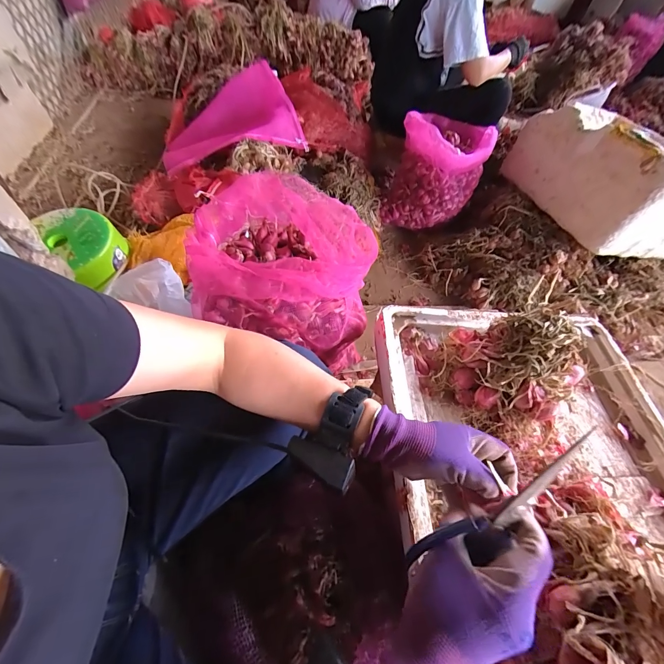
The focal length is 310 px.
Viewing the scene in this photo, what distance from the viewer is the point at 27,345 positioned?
173mm

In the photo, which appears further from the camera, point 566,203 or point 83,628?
point 566,203

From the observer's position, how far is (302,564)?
465mm

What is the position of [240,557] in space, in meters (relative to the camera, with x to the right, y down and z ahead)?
(-0.134, 0.330, 0.457)

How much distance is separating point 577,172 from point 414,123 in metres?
0.575

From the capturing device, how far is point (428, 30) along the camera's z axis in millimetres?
1124

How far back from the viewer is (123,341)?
23.4 cm

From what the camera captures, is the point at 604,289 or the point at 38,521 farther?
the point at 604,289

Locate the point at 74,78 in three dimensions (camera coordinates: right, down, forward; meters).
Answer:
(-1.231, -1.211, 1.497)

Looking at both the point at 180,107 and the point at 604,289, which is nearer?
the point at 604,289

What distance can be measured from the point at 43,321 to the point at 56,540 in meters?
0.141

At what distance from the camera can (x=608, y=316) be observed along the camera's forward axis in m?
1.040

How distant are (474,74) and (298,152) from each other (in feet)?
2.226

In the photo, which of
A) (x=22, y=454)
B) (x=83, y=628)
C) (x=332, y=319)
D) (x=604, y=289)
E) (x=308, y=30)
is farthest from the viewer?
(x=308, y=30)

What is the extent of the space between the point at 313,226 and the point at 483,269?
2.454 feet

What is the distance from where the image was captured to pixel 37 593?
0.185 metres

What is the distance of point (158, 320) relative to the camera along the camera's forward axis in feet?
0.961

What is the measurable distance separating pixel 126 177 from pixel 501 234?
146.4 cm

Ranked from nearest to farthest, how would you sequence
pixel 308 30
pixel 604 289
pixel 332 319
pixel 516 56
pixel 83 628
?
pixel 83 628
pixel 332 319
pixel 604 289
pixel 516 56
pixel 308 30

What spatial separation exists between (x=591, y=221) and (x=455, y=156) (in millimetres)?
485

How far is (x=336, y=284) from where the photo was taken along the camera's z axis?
1.493 ft

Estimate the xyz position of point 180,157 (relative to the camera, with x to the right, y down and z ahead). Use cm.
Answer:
(-53.9, -62.0, 111.5)

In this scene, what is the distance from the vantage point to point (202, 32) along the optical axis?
140.3 centimetres
